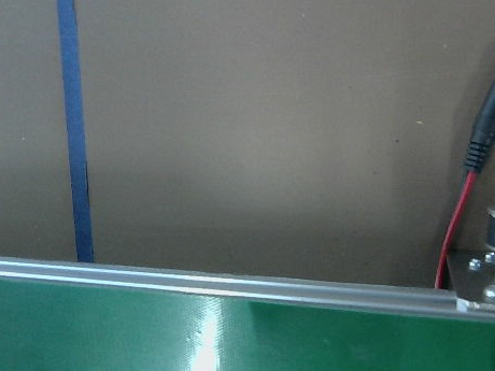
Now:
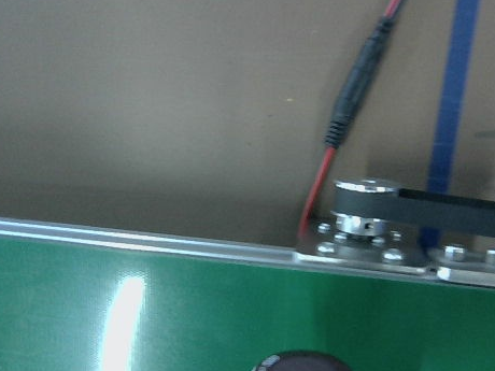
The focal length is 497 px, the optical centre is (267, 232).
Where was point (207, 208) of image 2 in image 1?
[328, 244]
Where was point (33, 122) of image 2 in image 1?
[145, 163]
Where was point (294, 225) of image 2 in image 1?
[431, 260]
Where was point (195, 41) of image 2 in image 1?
[312, 67]
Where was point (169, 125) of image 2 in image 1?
[286, 158]
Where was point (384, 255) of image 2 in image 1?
out of view
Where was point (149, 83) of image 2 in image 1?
[263, 115]
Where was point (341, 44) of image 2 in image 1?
[479, 57]
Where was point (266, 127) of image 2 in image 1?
[393, 154]
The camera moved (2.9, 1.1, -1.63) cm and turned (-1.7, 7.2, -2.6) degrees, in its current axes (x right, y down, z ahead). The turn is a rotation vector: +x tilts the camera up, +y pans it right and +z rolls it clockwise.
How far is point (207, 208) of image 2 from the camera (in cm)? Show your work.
Match in image 1: (328, 244)
Lens distortion: small
Without the rotation = (328, 244) rotated by (1.7, -7.2, 2.6) degrees = (265, 231)
Parallax in x = 265 - 207 = 58 px
Pixels from centre = 265 - 267 = -2 px
Depth = (focal length × move right - pixels from centre × move ahead) / parallax = (497 × 2.9 - (-2) × (-1.63)) / 58 = (1441.3 - 3.26) / 58 = 1438.04 / 58 = 24.8 cm
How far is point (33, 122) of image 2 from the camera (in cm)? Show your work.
Match in image 1: (145, 163)
Lens distortion: small
Without the rotation = (145, 163) rotated by (1.7, -7.2, 2.6) degrees = (79, 138)
Parallax in x = 79 - 33 = 46 px
Pixels from centre = 79 - 267 = -188 px
Depth = (focal length × move right - pixels from centre × move ahead) / parallax = (497 × 2.9 - (-188) × (-1.63)) / 46 = (1441.3 - 306.44) / 46 = 1134.86 / 46 = 24.7 cm
